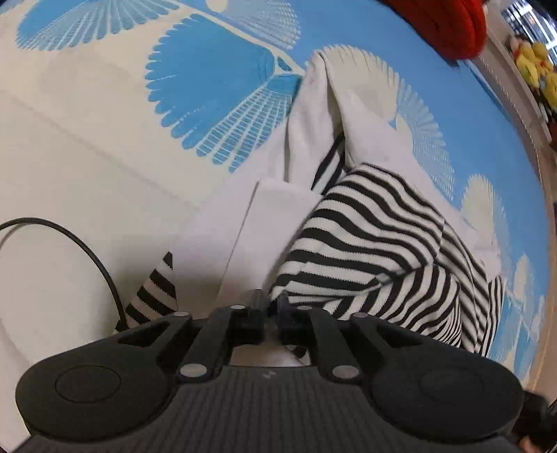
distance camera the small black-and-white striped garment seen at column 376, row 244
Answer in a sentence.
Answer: As far as I can tell, the small black-and-white striped garment seen at column 376, row 244 is 7 inches from the camera.
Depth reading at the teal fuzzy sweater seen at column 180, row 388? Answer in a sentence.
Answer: I can't spot any teal fuzzy sweater.
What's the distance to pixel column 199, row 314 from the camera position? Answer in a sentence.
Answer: The camera is separated from pixel column 199, row 314 by 6 inches.
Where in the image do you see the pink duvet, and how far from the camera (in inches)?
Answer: This image doesn't seem to have a pink duvet in it.
